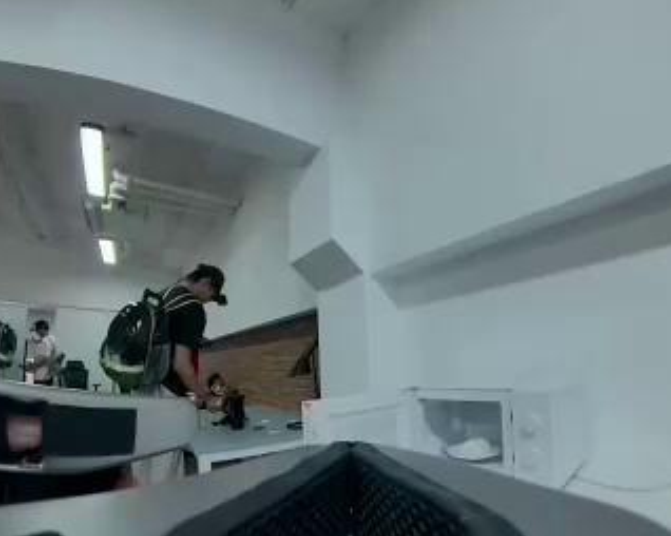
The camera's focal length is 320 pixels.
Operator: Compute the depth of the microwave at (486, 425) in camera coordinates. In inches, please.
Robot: 36.1 in
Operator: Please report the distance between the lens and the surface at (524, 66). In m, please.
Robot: 0.818 m
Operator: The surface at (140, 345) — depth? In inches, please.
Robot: 54.6 in
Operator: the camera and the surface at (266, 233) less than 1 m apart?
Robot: no
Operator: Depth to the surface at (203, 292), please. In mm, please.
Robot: 1762 mm
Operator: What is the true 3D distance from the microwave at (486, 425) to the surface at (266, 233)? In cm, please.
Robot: 209.2 cm
